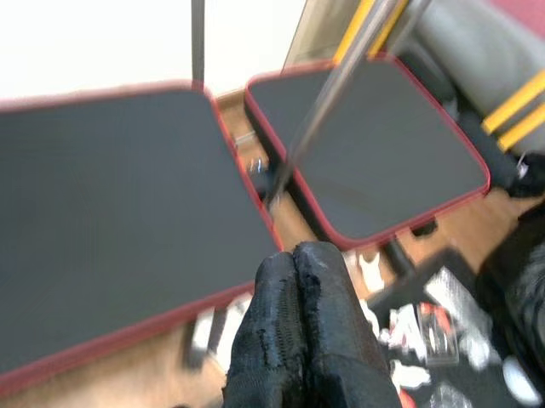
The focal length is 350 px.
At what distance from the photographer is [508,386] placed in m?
0.883

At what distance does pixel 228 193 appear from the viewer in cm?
42.5

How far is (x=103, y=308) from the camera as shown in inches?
13.01

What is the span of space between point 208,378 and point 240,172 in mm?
505

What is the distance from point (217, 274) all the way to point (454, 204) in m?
0.373

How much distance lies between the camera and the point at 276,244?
0.412 m

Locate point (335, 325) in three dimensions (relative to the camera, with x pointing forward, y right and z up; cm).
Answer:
(6.5, 1.2, -2.3)

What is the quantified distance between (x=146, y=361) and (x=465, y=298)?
2.644 ft

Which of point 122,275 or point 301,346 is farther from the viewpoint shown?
point 122,275

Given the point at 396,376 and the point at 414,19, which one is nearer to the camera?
the point at 396,376

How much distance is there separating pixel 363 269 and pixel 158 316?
2.338 ft

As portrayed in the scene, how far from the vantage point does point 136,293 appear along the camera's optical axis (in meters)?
0.343

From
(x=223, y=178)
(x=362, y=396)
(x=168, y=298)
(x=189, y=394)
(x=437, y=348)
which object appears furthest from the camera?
(x=437, y=348)

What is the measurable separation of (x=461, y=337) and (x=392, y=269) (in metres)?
0.238

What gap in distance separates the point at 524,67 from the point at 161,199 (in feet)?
3.470

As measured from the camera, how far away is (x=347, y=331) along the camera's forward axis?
0.211 feet

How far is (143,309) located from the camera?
1.102 feet

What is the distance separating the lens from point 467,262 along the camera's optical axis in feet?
3.391

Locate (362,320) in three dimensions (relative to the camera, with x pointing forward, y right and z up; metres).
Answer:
(0.069, 0.018, -0.024)

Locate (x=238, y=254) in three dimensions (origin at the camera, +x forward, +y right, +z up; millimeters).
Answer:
(387, -41, -58)

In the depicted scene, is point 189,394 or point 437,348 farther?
point 437,348

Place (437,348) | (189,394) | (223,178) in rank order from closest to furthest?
(223,178), (189,394), (437,348)

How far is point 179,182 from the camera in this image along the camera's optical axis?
1.364 ft
